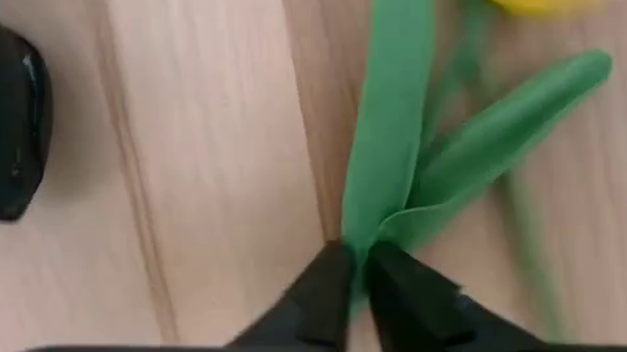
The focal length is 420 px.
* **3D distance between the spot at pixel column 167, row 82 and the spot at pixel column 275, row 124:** 2.6 centimetres.
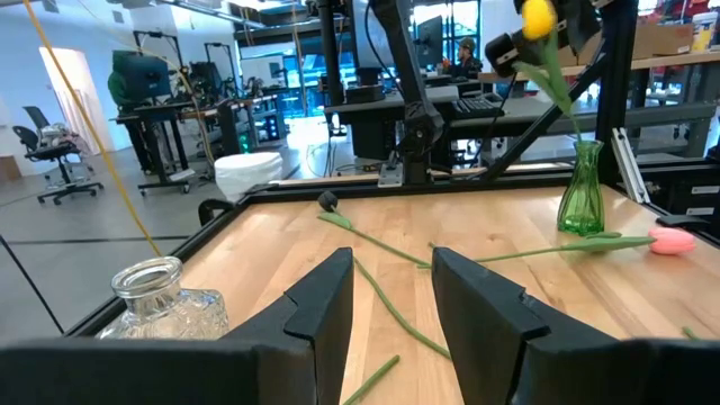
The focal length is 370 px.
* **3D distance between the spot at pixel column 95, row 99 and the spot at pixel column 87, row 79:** 24.8 centimetres.
